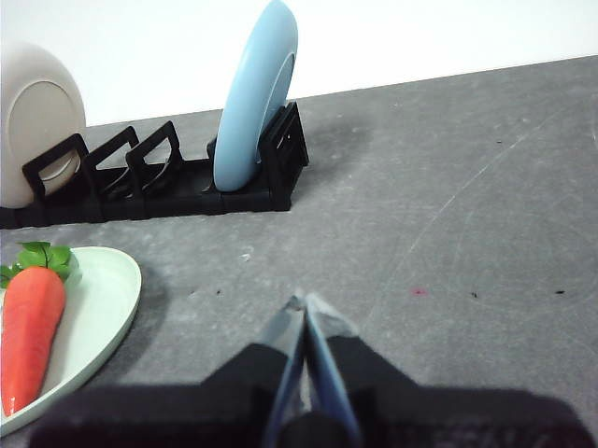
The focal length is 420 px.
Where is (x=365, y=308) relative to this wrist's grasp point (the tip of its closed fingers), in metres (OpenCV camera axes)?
(0.042, 0.035, 0.163)

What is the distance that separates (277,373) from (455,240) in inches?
11.22

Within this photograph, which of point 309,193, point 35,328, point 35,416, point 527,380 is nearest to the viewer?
point 527,380

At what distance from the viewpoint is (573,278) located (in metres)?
0.280

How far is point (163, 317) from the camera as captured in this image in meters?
0.332

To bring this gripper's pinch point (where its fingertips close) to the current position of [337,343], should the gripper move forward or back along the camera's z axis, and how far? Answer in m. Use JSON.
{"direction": "back", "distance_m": 0.038}

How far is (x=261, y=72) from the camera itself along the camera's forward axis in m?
0.354

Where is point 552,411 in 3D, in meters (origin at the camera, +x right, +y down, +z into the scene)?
(0.032, 0.025, 0.055)

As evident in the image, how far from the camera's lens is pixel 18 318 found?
0.309 meters

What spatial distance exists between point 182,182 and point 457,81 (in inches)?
18.06

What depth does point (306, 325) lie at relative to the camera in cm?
11.2

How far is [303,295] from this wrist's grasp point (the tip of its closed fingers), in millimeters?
191

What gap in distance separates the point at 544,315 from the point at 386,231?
0.463ft

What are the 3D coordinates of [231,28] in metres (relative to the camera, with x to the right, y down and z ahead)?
(-0.132, -0.342, 0.743)

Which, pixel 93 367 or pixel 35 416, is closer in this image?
pixel 35 416

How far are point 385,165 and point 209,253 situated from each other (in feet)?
0.721

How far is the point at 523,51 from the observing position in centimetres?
67.5

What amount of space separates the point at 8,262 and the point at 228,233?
24.9 cm

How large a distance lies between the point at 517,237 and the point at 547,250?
2.4cm

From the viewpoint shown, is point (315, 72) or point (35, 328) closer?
point (35, 328)

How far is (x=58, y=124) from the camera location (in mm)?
522

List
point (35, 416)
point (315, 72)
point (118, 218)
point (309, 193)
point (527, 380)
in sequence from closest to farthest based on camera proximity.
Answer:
1. point (527, 380)
2. point (35, 416)
3. point (309, 193)
4. point (118, 218)
5. point (315, 72)

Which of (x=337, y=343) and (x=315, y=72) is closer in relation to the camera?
(x=337, y=343)

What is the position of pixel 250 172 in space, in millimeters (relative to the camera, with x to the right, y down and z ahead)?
(-56, -51, 424)

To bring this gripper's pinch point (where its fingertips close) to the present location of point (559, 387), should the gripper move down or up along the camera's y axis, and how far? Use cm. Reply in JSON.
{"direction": "down", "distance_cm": 6.1}

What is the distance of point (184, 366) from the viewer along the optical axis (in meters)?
0.286

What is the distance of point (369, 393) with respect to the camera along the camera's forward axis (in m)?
0.063
